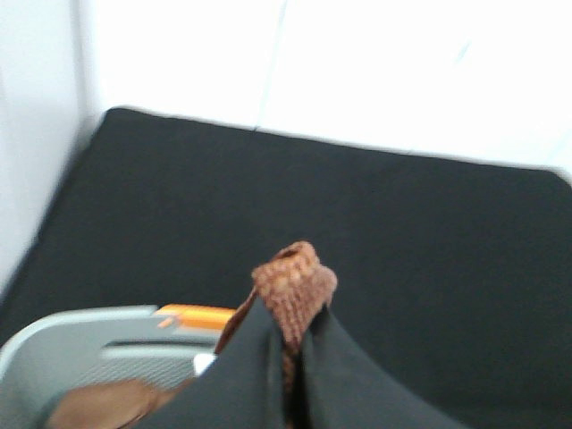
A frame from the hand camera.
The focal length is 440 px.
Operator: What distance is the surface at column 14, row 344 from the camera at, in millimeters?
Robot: I'd estimate 384 millimeters.
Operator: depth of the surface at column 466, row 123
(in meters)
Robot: Its depth is about 1.124 meters.
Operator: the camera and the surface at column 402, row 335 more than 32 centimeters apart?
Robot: Yes
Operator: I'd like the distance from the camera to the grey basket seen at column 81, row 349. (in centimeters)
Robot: The grey basket seen at column 81, row 349 sits about 44.0 centimeters away.
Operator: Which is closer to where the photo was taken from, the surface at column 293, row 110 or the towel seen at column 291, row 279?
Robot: The towel seen at column 291, row 279 is closer to the camera.
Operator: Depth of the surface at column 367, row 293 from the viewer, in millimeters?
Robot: Around 749 millimeters.
